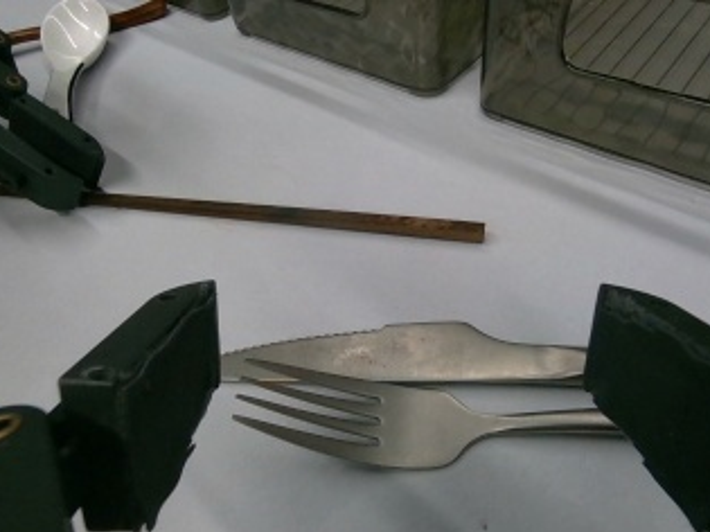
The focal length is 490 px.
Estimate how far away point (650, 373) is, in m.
0.076
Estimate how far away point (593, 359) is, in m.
0.091
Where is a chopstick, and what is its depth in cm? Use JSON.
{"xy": [384, 224], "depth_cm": 18.0}
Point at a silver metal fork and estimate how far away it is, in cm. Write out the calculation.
Position in the image: (415, 427)
Edge pixels: (421, 467), (432, 391)
Size in pixels = √((432 − 421)² + (467 − 391)²) = 77 px
Actual size ≈ 2.1 cm
Distance from the camera = focal length × actual size ÷ size in pixels = 490 × 2.1 ÷ 77 = 13.4 cm
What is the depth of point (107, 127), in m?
0.254
